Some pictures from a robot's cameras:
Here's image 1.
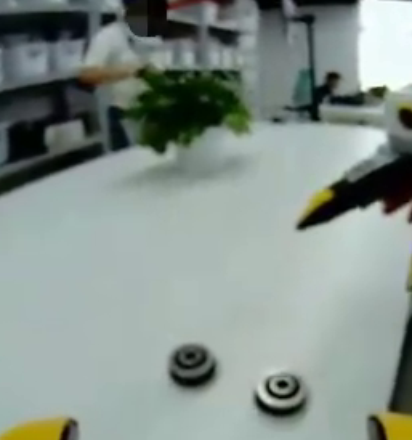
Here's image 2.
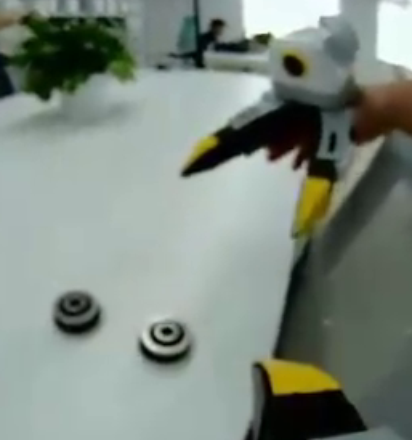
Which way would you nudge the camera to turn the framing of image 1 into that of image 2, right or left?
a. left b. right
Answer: b. right
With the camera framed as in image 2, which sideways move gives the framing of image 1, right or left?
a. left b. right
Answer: a. left
